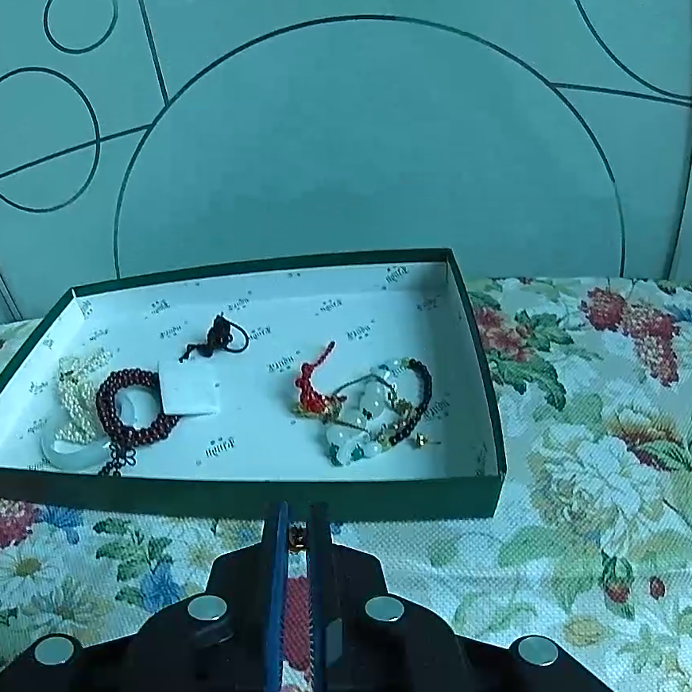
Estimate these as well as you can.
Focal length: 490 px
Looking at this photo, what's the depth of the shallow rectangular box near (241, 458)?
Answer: The range from the camera to the shallow rectangular box near (241, 458) is 27.5 cm.
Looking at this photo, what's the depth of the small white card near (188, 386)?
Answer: The range from the camera to the small white card near (188, 386) is 31.5 cm.
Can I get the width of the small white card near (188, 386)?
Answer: From the image, the width of the small white card near (188, 386) is estimated at 4.0 cm.
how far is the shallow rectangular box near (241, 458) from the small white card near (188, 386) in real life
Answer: Going straight from the small white card near (188, 386) to the shallow rectangular box near (241, 458) covers 7.0 cm.
